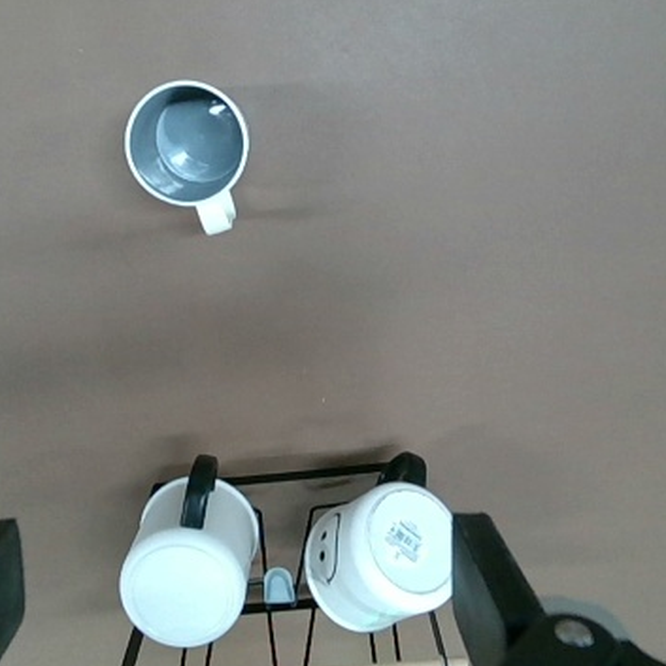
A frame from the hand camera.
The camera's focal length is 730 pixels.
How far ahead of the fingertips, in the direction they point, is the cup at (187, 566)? roughly 0.307 m
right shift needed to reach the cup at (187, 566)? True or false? false
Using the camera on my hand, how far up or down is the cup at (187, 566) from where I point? down: 0.181 m
